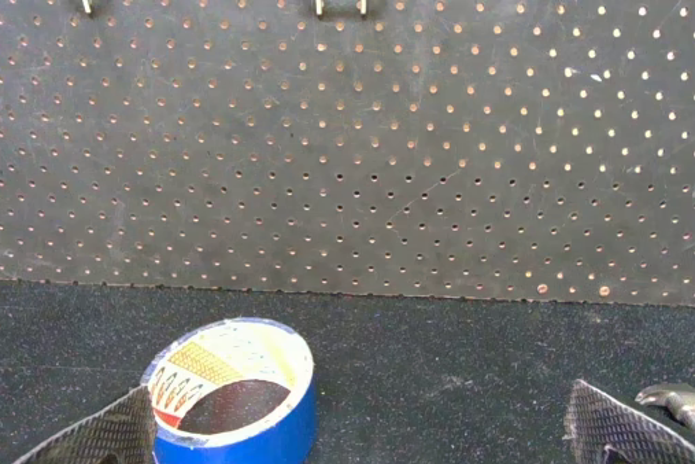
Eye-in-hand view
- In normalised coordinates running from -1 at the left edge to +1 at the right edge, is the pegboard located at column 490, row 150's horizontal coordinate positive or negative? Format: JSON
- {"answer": "positive"}
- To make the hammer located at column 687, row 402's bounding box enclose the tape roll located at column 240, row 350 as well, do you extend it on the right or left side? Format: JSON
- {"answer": "left"}
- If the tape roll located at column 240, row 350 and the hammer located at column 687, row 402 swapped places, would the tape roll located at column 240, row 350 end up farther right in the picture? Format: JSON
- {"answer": "yes"}
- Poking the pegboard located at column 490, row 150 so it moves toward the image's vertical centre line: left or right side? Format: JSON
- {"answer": "right"}
